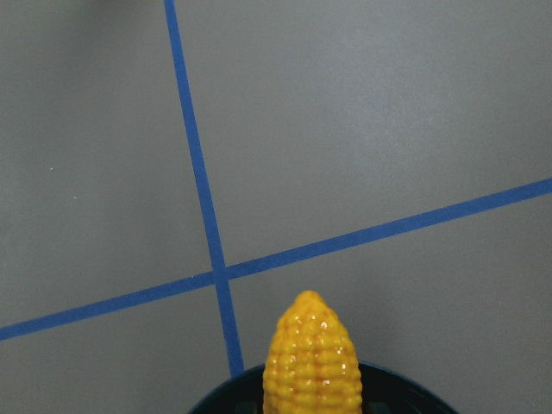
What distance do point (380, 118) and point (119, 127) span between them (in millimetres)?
228

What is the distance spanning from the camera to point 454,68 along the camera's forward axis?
12.47 inches

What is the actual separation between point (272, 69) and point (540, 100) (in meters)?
0.210

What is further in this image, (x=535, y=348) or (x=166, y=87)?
(x=166, y=87)

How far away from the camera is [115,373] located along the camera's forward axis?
0.288 meters

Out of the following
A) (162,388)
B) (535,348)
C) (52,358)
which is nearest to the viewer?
(535,348)

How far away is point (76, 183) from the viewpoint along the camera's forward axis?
13.65 inches

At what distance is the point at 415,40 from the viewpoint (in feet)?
1.086

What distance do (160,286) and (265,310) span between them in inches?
3.27

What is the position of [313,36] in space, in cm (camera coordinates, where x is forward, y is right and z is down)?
(35.1, 3.3, -14.9)

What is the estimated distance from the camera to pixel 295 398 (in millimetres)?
155

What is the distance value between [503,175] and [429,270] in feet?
0.288

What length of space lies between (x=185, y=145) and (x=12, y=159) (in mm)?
170

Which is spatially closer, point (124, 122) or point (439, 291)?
point (439, 291)

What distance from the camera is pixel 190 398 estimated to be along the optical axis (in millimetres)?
273

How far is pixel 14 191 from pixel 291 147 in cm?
25.2

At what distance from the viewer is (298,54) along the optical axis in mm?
347

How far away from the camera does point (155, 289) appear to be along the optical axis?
303 mm

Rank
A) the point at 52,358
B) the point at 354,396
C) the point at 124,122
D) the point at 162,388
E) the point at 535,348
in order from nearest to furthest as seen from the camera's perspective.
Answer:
the point at 354,396 < the point at 535,348 < the point at 162,388 < the point at 52,358 < the point at 124,122

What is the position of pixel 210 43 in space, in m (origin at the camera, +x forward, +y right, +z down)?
(0.370, -0.061, -0.151)

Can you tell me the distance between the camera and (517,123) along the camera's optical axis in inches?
11.56

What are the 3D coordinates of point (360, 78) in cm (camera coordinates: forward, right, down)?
(32.9, 7.0, -10.5)
